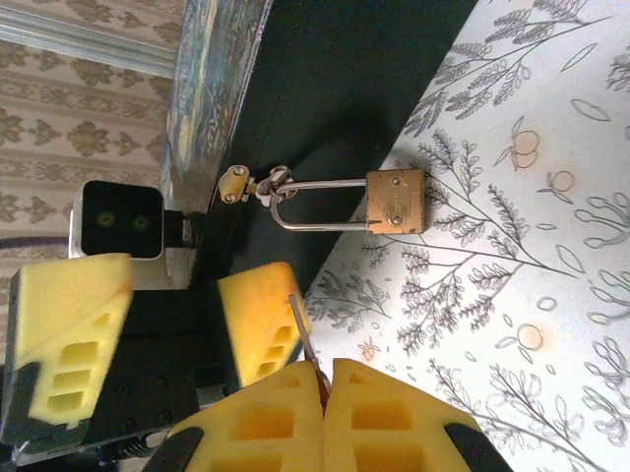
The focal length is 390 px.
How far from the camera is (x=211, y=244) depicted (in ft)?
0.66

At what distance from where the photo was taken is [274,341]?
164 mm

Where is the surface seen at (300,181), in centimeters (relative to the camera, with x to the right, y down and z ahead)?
(-0.8, -2.6, 18.5)

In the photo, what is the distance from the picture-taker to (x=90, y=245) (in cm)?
19.3

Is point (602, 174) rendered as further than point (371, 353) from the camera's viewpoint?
No

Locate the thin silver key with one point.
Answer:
[300, 329]

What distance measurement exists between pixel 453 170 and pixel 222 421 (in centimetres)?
13.9

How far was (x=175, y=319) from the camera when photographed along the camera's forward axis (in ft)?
0.65

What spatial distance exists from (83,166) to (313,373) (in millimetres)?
790

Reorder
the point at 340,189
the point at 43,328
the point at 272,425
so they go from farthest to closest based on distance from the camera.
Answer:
the point at 340,189, the point at 43,328, the point at 272,425

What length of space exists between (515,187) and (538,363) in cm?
6.3

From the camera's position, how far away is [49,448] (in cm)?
13.3

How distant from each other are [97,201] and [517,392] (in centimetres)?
21.1

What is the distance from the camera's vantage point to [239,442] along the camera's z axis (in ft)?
0.20

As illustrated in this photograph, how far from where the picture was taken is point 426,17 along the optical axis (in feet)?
0.51

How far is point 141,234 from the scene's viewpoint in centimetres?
21.1

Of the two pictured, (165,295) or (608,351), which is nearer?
(608,351)

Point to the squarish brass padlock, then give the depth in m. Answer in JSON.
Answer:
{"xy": [396, 201], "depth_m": 0.172}

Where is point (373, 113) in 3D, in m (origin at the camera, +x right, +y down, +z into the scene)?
(0.026, -0.057, 0.180)
